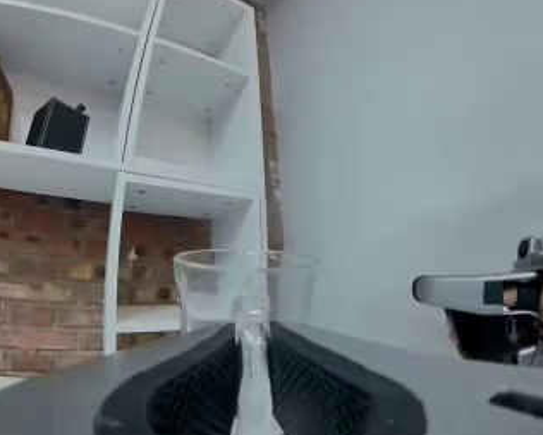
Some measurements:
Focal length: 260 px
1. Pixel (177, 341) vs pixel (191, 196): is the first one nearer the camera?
yes
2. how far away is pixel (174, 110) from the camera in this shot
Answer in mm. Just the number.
721
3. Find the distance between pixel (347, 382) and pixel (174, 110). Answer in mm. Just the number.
817
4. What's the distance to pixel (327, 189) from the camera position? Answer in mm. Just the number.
863
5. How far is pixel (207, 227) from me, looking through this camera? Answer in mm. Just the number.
806
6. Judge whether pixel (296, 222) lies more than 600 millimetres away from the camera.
yes
